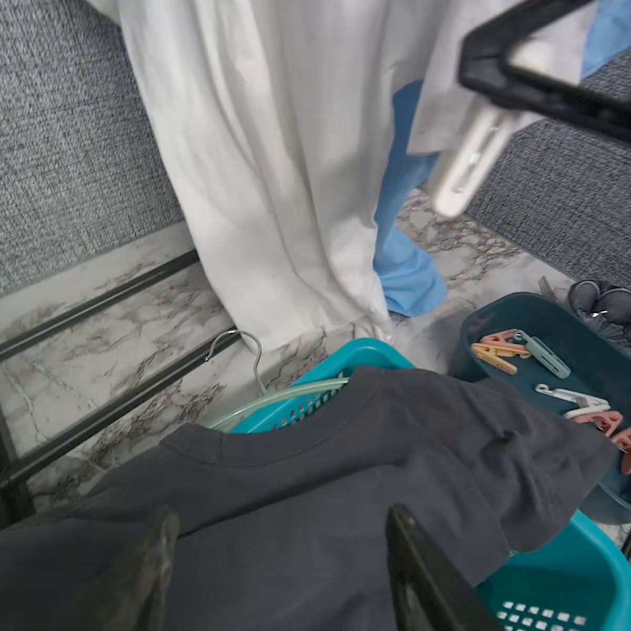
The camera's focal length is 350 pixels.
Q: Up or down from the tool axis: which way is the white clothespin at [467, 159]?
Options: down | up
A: up
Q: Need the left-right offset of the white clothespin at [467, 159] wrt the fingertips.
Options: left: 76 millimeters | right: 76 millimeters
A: right: 76 millimeters
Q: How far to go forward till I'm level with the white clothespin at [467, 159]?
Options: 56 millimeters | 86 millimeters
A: 86 millimeters
